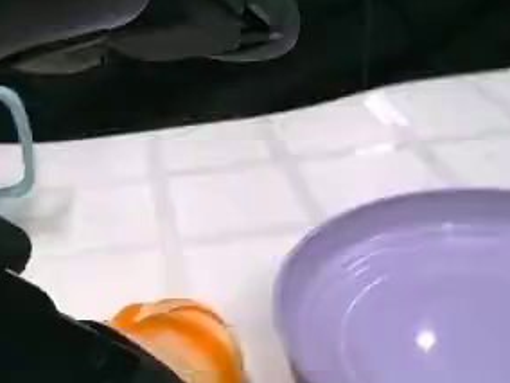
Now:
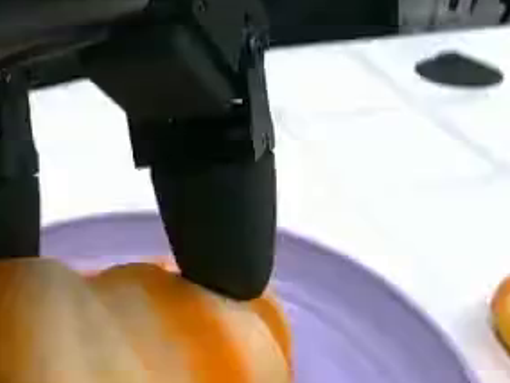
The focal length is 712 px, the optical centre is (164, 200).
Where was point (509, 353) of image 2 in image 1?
out of view
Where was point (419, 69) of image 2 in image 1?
out of view
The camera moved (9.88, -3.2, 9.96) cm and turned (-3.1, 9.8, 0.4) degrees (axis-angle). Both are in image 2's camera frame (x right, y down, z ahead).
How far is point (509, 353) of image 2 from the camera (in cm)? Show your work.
Match in image 1: out of view, so can't triangulate
Depth ≈ 25.5 cm
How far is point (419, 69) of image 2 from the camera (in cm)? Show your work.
Match in image 1: out of view, so can't triangulate
Depth ≈ 49.4 cm
